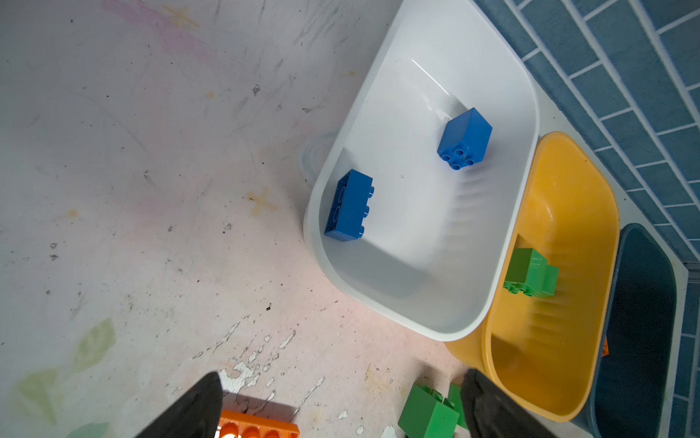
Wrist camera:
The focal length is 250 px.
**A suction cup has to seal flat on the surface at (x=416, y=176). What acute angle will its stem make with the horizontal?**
88°

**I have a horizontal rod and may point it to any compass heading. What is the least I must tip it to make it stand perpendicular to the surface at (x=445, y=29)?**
3°

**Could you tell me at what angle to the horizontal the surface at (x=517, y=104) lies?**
76°

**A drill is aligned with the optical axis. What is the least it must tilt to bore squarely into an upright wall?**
65°

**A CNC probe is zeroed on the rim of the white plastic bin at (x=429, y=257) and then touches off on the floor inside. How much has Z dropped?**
6.2 cm

